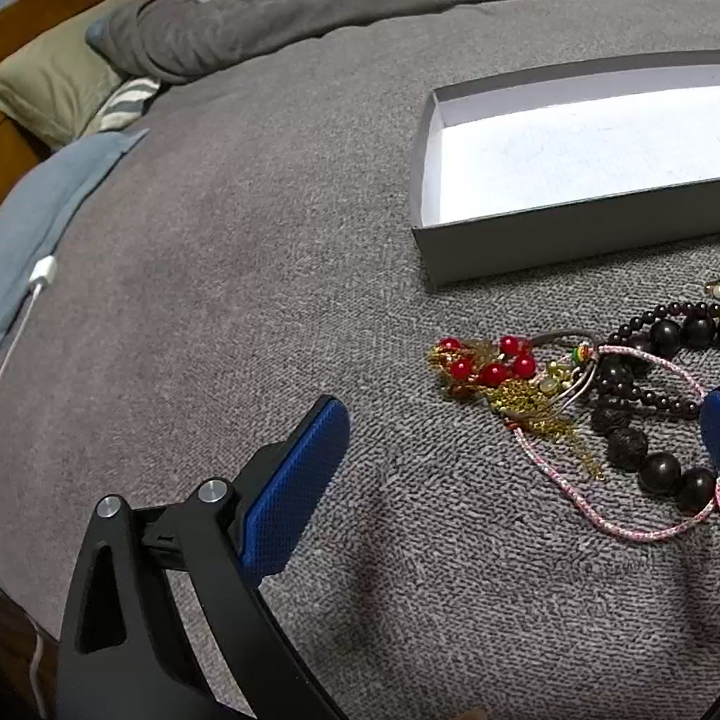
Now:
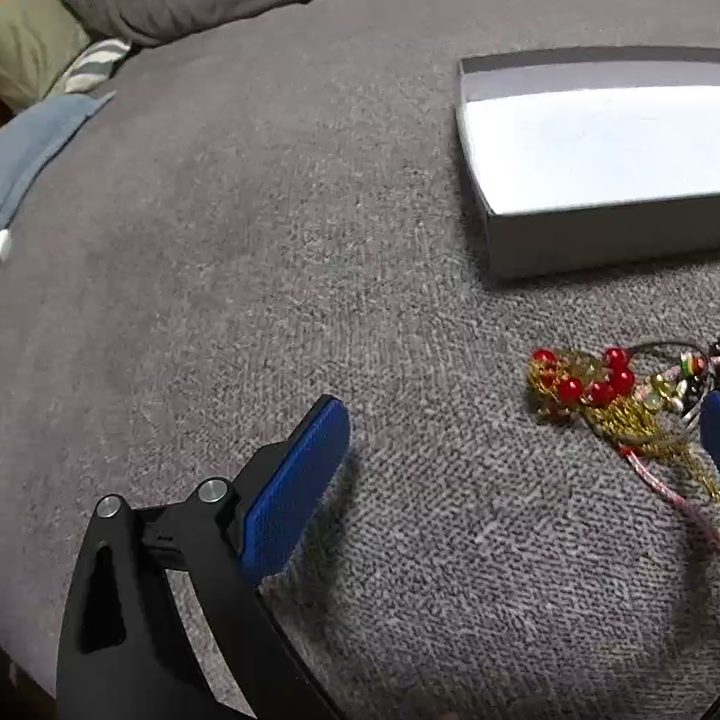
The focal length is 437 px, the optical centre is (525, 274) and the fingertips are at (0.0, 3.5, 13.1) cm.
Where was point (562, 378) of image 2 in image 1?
[454, 360]
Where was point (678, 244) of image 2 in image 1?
[600, 244]
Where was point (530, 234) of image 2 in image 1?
[456, 242]
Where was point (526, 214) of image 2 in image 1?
[449, 225]
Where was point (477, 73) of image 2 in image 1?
[451, 100]
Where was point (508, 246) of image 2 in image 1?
[437, 254]
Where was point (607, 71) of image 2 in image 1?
[576, 84]
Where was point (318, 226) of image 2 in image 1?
[308, 245]
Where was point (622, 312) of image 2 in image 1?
[538, 308]
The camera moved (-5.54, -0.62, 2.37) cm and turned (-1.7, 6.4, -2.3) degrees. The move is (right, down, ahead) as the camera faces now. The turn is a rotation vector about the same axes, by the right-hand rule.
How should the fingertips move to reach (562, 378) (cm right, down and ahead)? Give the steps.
Same point in image 1: (454, 360)
Lens distortion: small
With the camera's turn undone = (454, 360) rotated by (1.7, -6.4, 2.3) degrees = (400, 345)
Shift in x = 400 - 562 = -162 px
Pixels from centre = 400 - 525 = -125 px
Depth = (focal length * move right - pixels from centre * move ahead) / shift = (437 * (-5.54) - (-125) * 2.37) / (-162) = (-2420.98 - (-296.25)) / (-162) = -2124.73 / (-162) = 13.1 cm
Right of the camera = (x - centre x) * depth / focal length = (562 - 525) * 13.1 / 437 = 1.1 cm
Down from the camera = (y - centre y) * depth / focal length = (378 - 274) * 13.1 / 437 = 3.1 cm
Offset = (right, down, depth) - fingertips = (1.1, 3.1, 13.1) - (0.0, 3.5, 13.1) = (1.1, -0.4, 0.0) cm
Would closing now pinch that exact spot? yes
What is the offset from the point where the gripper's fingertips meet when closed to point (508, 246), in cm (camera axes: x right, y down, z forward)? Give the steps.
Same point in image 1: (437, 254)
Lens distortion: small
With the camera's turn undone = (437, 254) rotated by (1.7, -6.4, 2.3) degrees = (386, 236)
Shift in x = 386 - 508 = -122 px
Pixels from centre = 386 - 525 = -139 px
Depth = (focal length * move right - pixels from centre * move ahead) / shift = (437 * (-5.54) - (-139) * 2.37) / (-122) = (-2420.98 - (-329.43)) / (-122) = -2091.55 / (-122) = 17.1 cm
Right of the camera = (x - centre x) * depth / focal length = (508 - 525) * 17.1 / 437 = -0.7 cm
Down from the camera = (y - centre y) * depth / focal length = (246 - 274) * 17.1 / 437 = -1.1 cm
Offset = (right, down, depth) - fingertips = (-0.7, -1.1, 17.1) - (0.0, 3.5, 13.1) = (-0.7, -4.6, 4.0) cm
Would closing now pinch that exact spot? no
